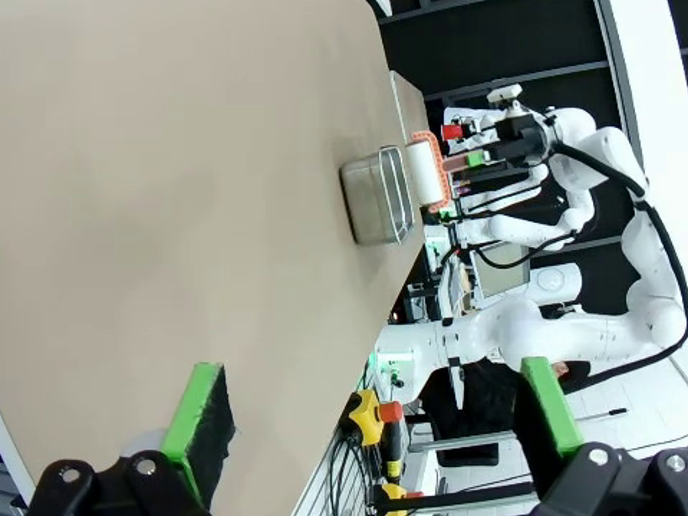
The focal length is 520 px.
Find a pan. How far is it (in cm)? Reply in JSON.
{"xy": [379, 196], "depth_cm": 62.7}
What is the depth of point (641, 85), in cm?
413.4
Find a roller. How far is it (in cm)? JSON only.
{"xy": [422, 174], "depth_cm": 83.5}
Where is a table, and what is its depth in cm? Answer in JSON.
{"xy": [125, 161], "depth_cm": 25.9}
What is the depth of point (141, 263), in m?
0.258
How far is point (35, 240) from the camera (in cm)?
18.9
